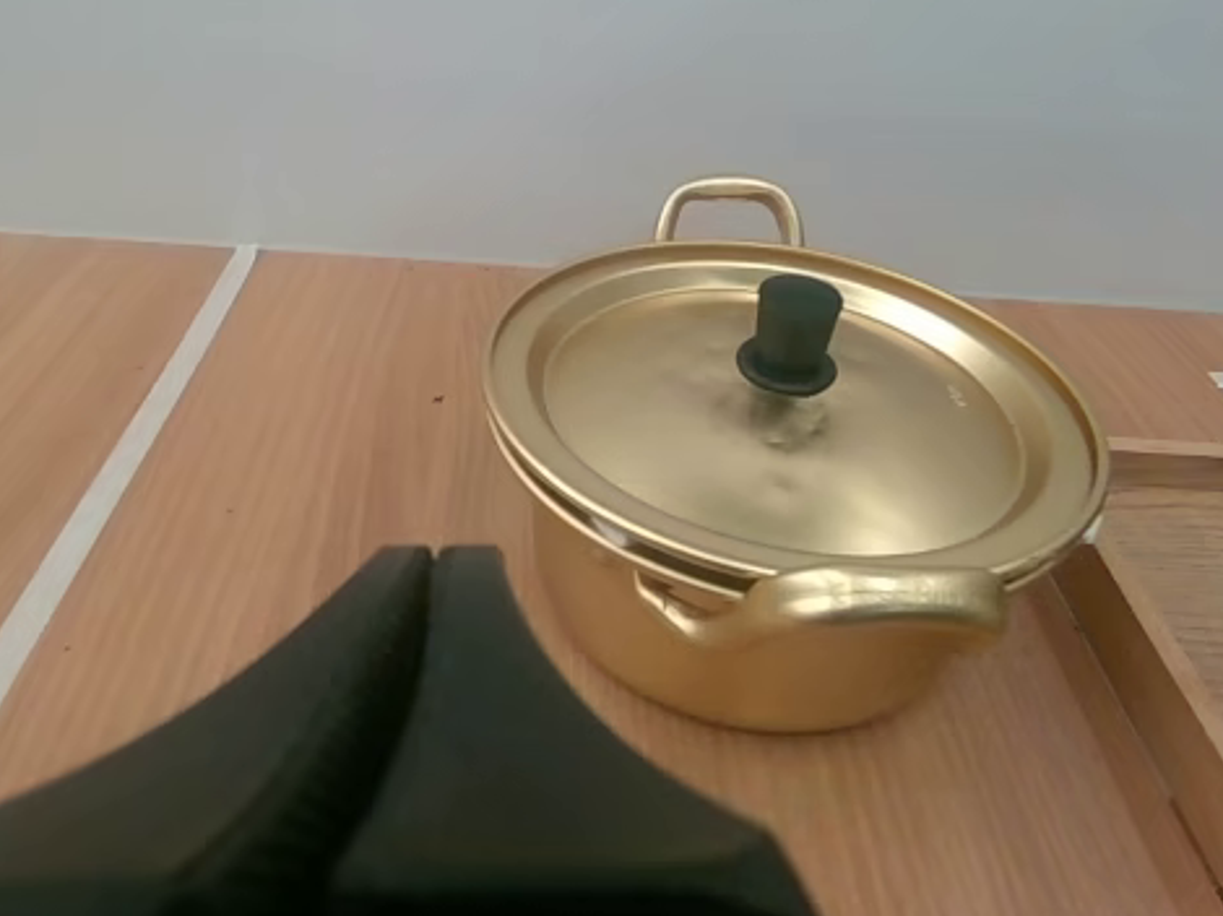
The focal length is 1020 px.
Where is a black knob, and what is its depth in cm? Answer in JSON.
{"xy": [784, 360], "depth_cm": 28.1}
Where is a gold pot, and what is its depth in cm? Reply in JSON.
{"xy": [794, 464], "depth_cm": 26.1}
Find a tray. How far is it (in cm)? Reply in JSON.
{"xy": [1219, 597], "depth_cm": 31.5}
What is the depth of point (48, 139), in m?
0.467
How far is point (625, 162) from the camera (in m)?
0.466
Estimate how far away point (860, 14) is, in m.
0.428
